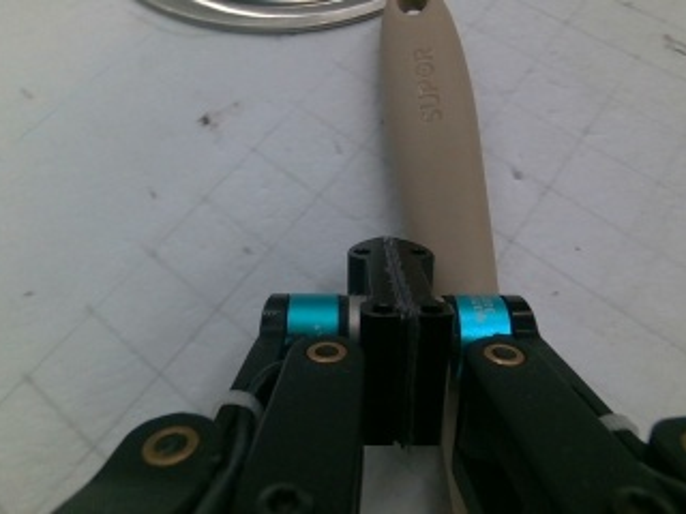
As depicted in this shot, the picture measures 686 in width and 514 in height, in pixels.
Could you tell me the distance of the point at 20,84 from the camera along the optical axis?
14.2cm

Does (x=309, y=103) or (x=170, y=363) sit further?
(x=309, y=103)

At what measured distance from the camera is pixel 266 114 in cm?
13.7

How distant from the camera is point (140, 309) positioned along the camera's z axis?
11.4cm

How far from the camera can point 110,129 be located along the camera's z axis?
135 millimetres

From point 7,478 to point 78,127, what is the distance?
0.094 m

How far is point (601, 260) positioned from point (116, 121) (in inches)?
5.49

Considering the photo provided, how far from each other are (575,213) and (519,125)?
0.031 metres

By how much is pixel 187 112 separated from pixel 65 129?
0.036 meters

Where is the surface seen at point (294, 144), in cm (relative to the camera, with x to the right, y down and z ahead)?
(-1.4, -3.2, 13.2)

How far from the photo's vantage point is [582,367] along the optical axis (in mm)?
107

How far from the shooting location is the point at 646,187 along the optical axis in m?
0.126

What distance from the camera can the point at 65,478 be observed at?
9.9 centimetres

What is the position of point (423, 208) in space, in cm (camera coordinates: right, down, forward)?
(1.7, -1.0, 10.2)

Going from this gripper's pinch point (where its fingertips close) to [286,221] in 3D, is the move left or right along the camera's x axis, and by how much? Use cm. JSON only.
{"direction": "left", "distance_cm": 2.4}

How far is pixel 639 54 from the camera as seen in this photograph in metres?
0.144

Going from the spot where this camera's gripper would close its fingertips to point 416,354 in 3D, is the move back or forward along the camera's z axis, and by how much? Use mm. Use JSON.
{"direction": "back", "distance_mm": 40}

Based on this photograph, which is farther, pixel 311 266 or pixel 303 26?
pixel 303 26

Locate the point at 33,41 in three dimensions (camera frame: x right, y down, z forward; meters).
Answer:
(-0.101, -0.070, 0.150)

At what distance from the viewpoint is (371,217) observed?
0.123m

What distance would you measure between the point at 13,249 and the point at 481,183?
0.399ft

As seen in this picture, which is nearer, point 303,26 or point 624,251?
point 624,251

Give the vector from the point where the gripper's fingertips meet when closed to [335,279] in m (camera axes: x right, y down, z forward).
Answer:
(-0.011, -0.002, 0.003)

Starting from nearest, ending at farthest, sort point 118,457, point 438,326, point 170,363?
1. point 118,457
2. point 438,326
3. point 170,363

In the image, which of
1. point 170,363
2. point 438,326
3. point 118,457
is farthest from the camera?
point 170,363

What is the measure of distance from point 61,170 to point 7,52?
2.10 inches

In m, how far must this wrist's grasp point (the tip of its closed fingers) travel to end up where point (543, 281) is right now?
0.041
